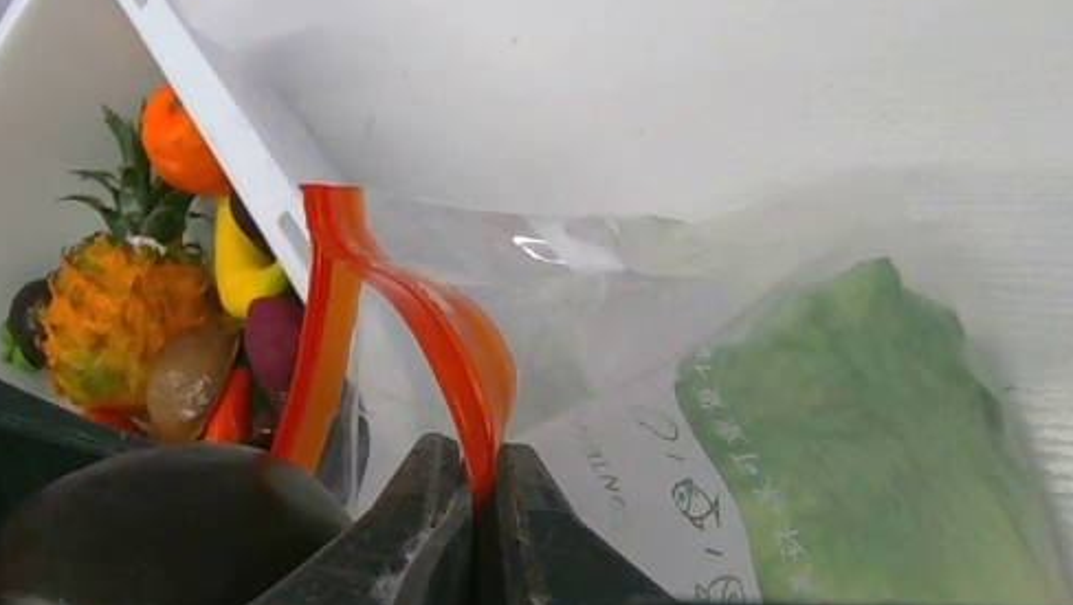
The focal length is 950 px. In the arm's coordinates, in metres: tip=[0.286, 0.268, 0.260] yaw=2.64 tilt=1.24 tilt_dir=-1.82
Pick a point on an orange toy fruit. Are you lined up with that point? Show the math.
Orange toy fruit: at (179, 152)
Spot straight below the gripper: (863, 551)
Gap right in the picture ~ -0.323 m
Gap up in the picture ~ 0.221 m
Picture right, in the arm's axes = (cos(yaw), sin(yaw)) = (cos(2.64), sin(2.64)) = (-0.877, 0.481)
Picture up, in the arm's axes = (-sin(yaw), cos(yaw)) = (-0.481, -0.877)
Move = gap right * picture right + gap up * picture up = -0.323 * (-0.877, 0.481) + 0.221 * (-0.481, -0.877) = (0.177, -0.349) m
Goal = tip + move = (0.286, 0.268) + (0.177, -0.349) = (0.463, -0.081) m
Length of the move = sqrt(0.177**2 + (-0.349)**2) = 0.391 m
Lined up (within 0.02 m)? 0.391 >= 0.02, so no
